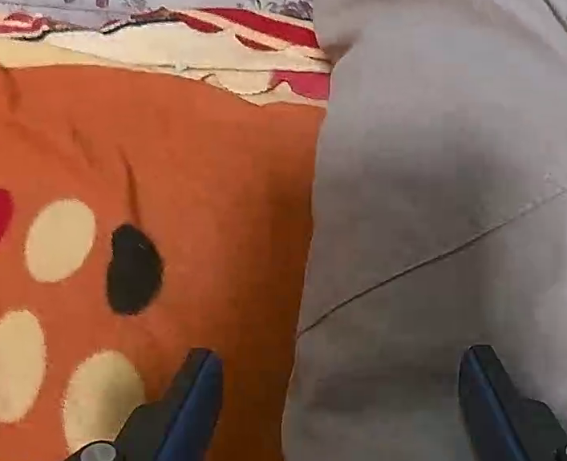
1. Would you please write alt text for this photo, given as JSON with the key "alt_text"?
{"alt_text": "Two dark gripper fingers above a grey piece of fabric with a diagonal seam, lying on an orange cloth with cream and black spots"}
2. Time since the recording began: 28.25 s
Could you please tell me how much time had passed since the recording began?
28.25 seconds
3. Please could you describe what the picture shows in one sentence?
A grey fabric item with a diagonal seam lies over a spotted orange cloth, with two dark gripper fingertips visible at the bottom edge.
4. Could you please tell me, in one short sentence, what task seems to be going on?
The gripper seems to be handling or folding a grey piece of fabric, perhaps a garment.
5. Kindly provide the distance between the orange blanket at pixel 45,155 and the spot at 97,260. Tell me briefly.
I'd say 2.5 inches.
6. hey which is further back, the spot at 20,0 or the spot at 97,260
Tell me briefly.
The spot at 20,0 is further away.
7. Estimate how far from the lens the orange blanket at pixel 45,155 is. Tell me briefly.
Estimated at 7.8 inches.
